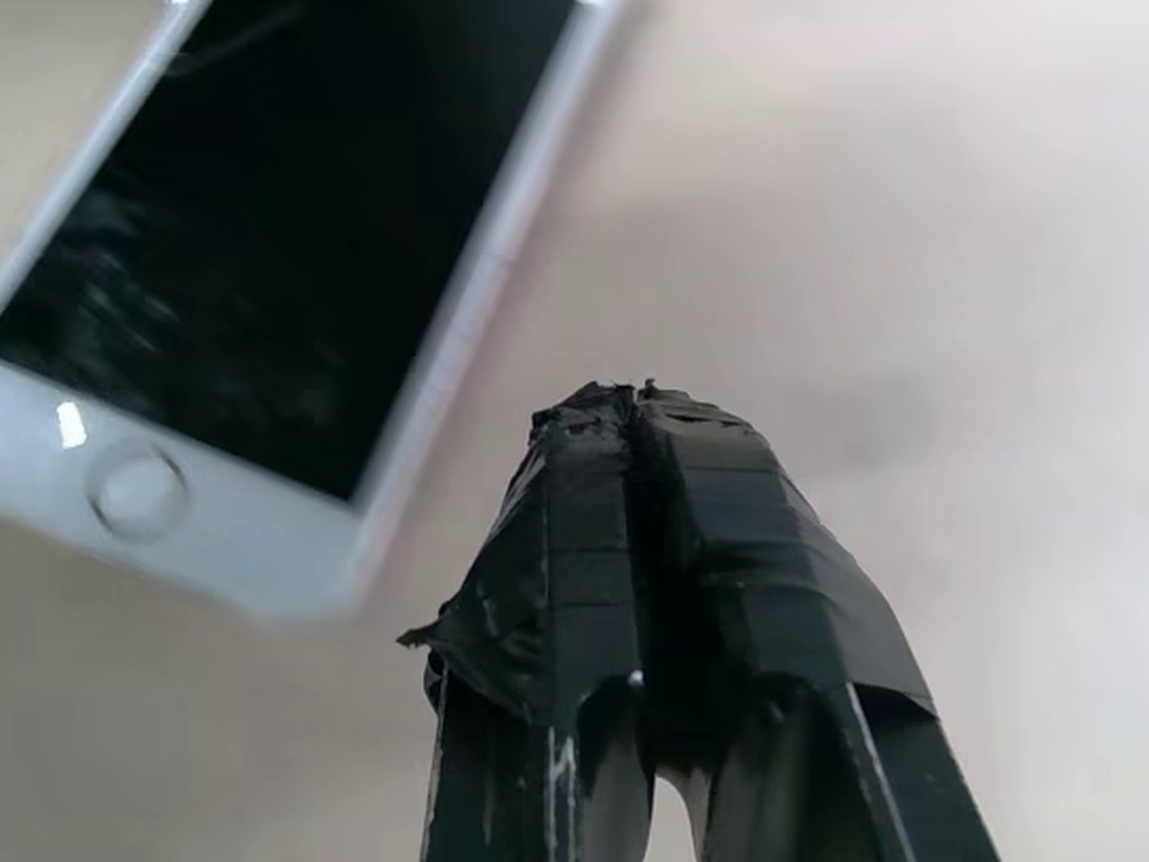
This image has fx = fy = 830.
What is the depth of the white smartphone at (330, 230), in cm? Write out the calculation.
True span: about 6.3 cm
Edges: (98, 128), (491, 302)
Apparent span = sqrt((491 - 98)^2 + (302 - 128)^2) = 430 px
Depth = focal length * true span / apparent span = 830 * 6.3 / 430 = 12.2 cm
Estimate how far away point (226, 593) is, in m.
0.106
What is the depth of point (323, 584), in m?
0.108
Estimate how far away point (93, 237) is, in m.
0.114
